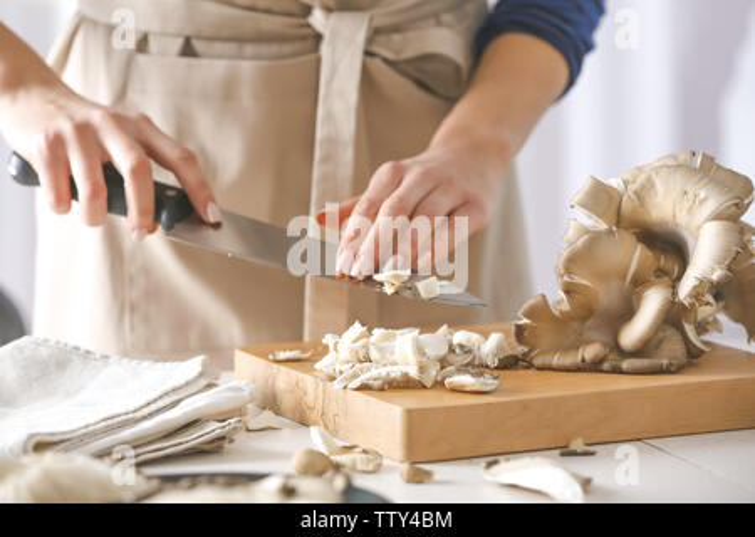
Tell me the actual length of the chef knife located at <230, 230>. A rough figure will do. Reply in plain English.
The actual length of the chef knife located at <230, 230> is close to 0.33 meters.
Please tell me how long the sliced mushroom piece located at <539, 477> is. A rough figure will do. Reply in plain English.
The longest side of the sliced mushroom piece located at <539, 477> is approximately 0.05 meters.
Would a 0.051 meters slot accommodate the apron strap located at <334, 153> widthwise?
yes
